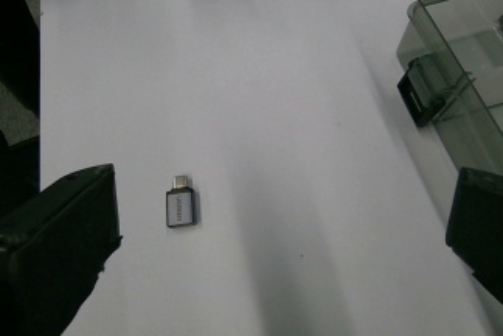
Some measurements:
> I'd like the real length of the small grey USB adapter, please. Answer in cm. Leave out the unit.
2.6
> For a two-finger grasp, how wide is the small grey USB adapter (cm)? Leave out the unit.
1.5
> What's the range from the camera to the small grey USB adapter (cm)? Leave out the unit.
17.3
